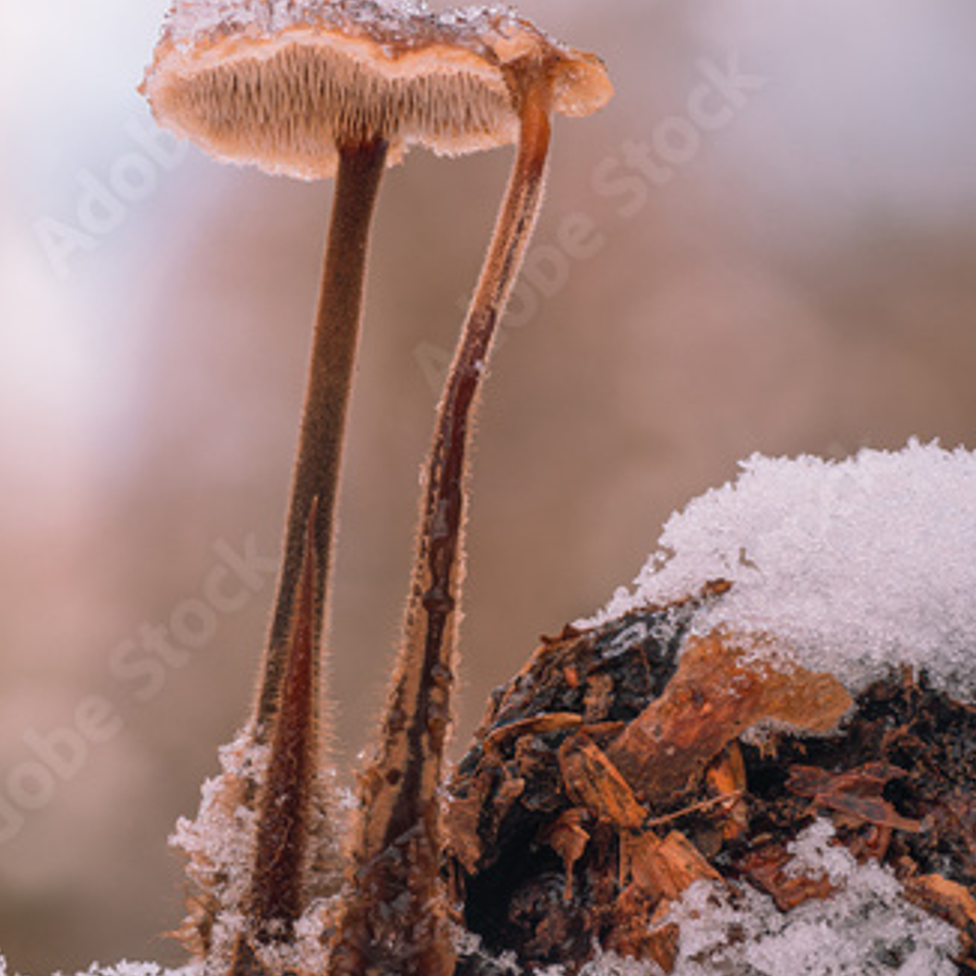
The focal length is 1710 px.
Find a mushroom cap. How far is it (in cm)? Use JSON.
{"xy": [351, 70], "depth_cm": 8.9}
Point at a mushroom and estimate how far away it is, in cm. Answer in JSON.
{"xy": [414, 723], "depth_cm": 6.9}
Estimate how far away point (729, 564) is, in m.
0.078
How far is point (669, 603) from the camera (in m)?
0.079
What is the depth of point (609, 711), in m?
0.076
